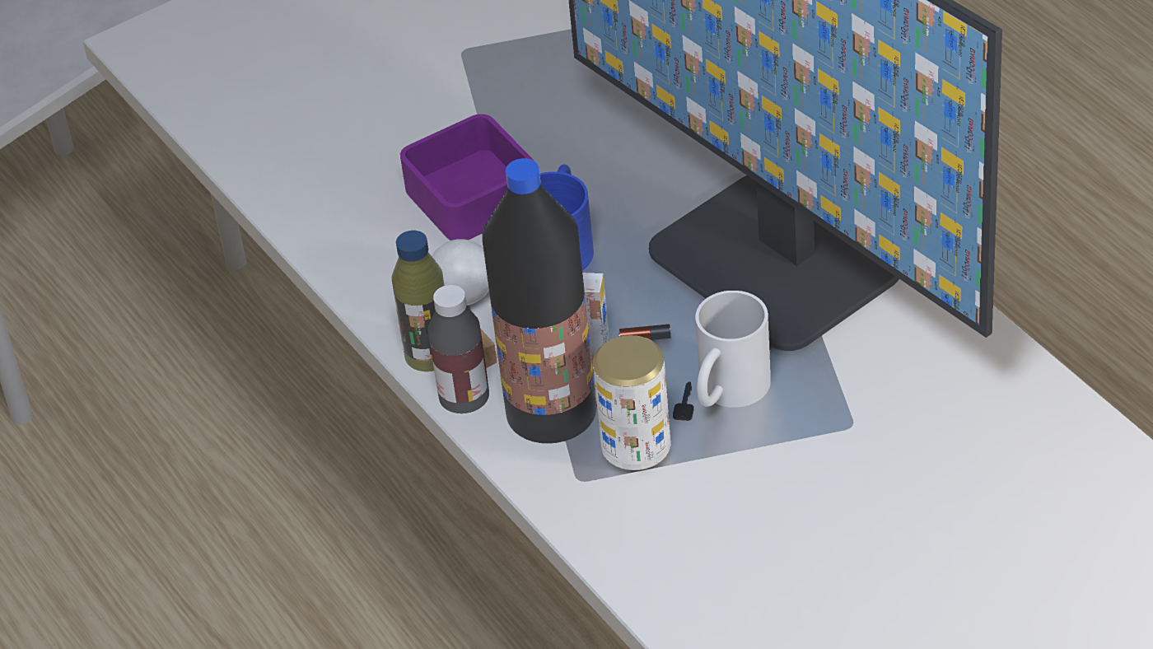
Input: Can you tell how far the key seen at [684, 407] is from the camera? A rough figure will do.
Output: 9 ft.
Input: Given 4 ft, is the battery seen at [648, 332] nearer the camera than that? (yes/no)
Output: No.
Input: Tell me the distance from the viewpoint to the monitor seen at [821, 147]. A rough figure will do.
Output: 9 ft.
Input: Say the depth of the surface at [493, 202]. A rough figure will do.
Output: 10 ft.
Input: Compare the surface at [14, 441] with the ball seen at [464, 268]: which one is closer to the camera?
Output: The ball seen at [464, 268].
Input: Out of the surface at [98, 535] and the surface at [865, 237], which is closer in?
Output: The surface at [865, 237].
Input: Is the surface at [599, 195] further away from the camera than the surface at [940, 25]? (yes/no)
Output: Yes.
